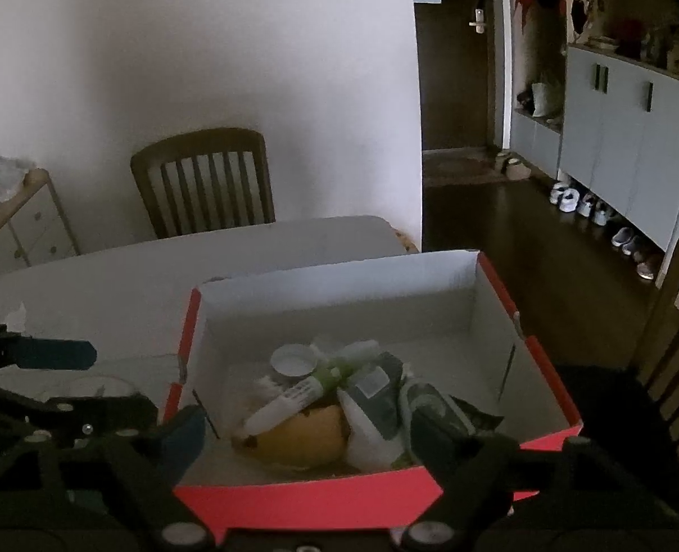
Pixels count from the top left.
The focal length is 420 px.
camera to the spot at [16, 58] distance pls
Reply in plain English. The z-distance from the camera to the spot at [16, 58] is 91.4 centimeters.
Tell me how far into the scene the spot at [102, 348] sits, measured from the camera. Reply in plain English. Judging by eye, the spot at [102, 348] is 47.5 centimeters from the camera.
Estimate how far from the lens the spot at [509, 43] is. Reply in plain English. The camera is separated from the spot at [509, 43] by 239.9 centimeters.
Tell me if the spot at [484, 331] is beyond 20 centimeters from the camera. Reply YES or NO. YES.
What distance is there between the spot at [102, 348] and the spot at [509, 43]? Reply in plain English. Straight-line distance, the spot at [102, 348] to the spot at [509, 43]: 297.8 centimeters.
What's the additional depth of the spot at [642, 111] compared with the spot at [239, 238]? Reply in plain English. The distance from the camera to the spot at [642, 111] exceeds that to the spot at [239, 238] by 79.4 centimeters.
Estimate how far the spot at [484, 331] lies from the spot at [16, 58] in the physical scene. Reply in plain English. The segment joining the spot at [16, 58] and the spot at [484, 331] has a length of 150.2 centimeters.
